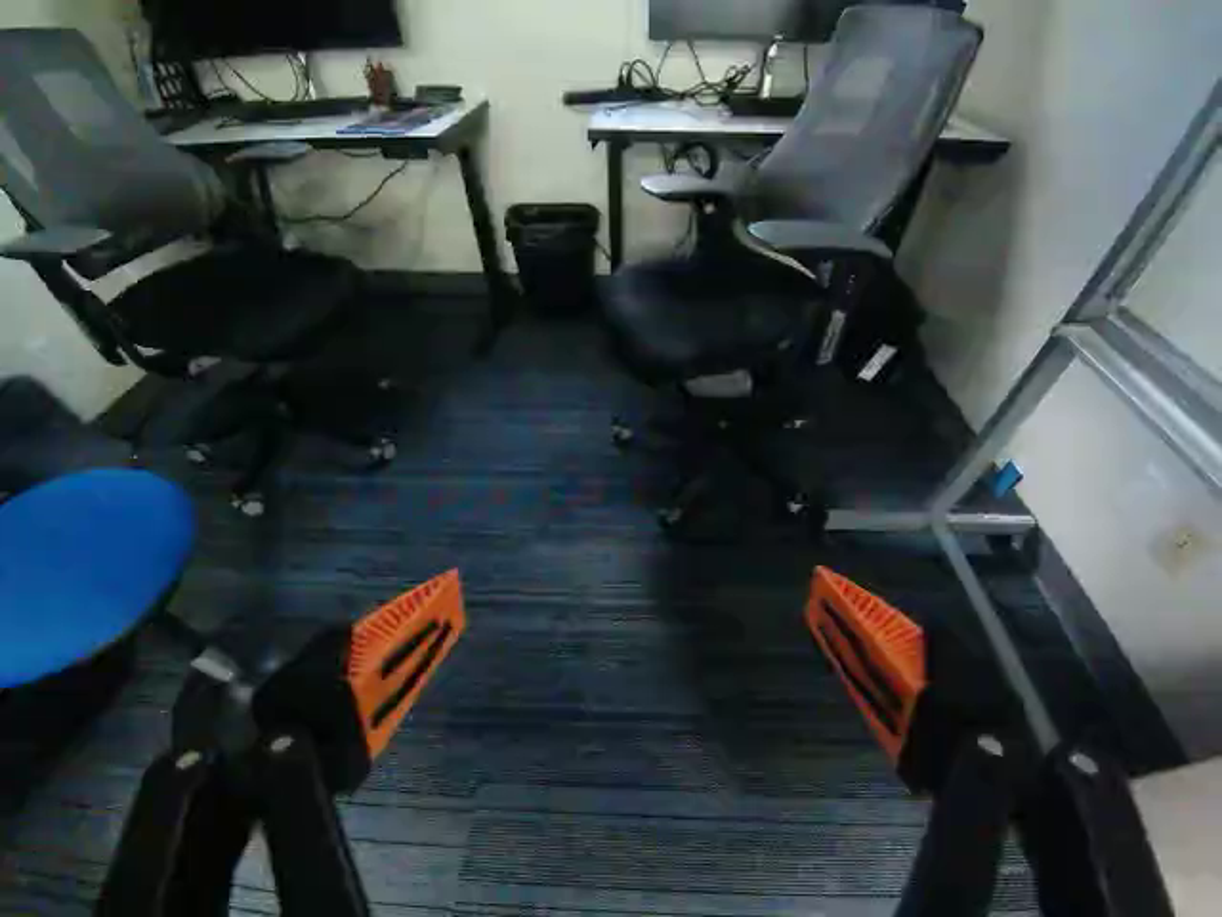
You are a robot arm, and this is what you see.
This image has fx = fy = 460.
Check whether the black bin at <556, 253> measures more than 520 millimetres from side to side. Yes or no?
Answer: no
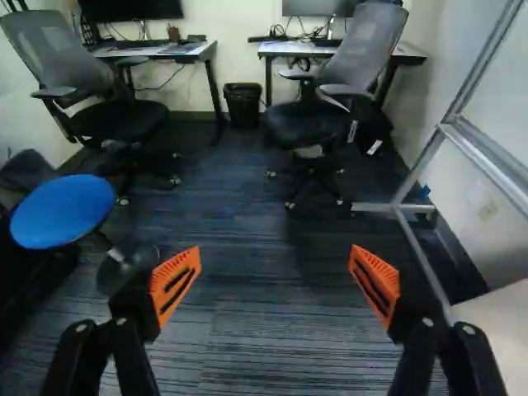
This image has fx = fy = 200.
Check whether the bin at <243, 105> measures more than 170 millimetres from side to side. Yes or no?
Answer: yes
